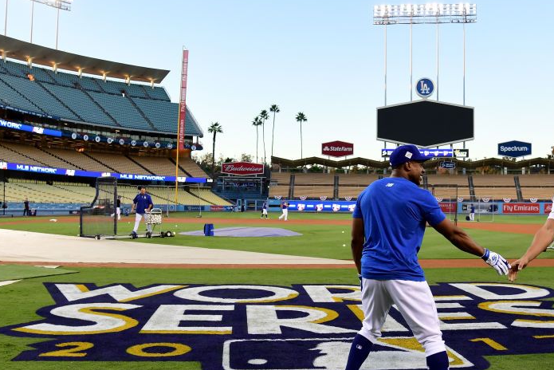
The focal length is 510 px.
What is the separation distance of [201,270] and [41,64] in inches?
2786

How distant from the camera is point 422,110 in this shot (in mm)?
45426

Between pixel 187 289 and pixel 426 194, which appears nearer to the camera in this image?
pixel 426 194

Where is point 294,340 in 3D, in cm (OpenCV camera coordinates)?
(21, 178, 584)

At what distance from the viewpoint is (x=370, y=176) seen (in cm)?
7727

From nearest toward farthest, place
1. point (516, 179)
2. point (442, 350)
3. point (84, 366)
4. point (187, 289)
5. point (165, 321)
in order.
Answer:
point (442, 350), point (84, 366), point (165, 321), point (187, 289), point (516, 179)

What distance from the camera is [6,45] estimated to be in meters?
66.8

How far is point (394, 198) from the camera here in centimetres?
382

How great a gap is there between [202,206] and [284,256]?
4672 cm

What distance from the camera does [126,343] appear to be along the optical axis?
19.1 ft

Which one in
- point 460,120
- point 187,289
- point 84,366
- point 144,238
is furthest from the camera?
point 460,120

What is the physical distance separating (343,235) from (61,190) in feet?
137

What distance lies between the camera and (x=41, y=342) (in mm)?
5891

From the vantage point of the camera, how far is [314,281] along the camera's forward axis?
10.3 meters

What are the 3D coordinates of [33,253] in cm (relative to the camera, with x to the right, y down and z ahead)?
(-707, 200, 1567)

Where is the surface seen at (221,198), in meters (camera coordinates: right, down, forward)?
(-7.72, 2.01, 74.06)

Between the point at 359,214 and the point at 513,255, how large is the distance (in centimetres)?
1399

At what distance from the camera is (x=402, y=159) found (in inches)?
155

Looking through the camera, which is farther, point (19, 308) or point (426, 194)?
point (19, 308)

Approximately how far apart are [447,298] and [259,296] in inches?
123

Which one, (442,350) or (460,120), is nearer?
(442,350)

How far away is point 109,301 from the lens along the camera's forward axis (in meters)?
8.21

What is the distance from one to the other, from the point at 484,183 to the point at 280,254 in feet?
211
